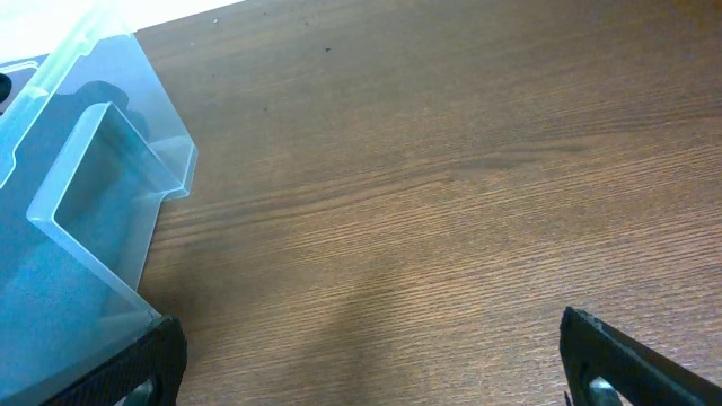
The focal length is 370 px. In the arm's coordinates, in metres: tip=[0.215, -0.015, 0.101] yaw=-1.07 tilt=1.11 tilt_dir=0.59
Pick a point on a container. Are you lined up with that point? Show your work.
Container: at (102, 203)
Going straight down, the gripper lands: below the image
Error right in the image ≈ -0.176 m
Error up in the image ≈ 0.110 m
Image right, in the arm's axes = (cos(yaw), sin(yaw)) = (cos(-1.07), sin(-1.07)) = (0.480, -0.877)
Image up, in the arm's axes = (-sin(yaw), cos(yaw)) = (0.877, 0.480)
Move = error right · image right + error up · image up = -0.176 · (0.480, -0.877) + 0.110 · (0.877, 0.480) = (0.012, 0.207) m
New position = tip + move = (0.215, -0.015) + (0.012, 0.207) = (0.227, 0.192) m
Length of the move = √(0.012² + 0.207²) = 0.207 m
Lined up (within 0.02 m)? 0.207 ≥ 0.02, so no
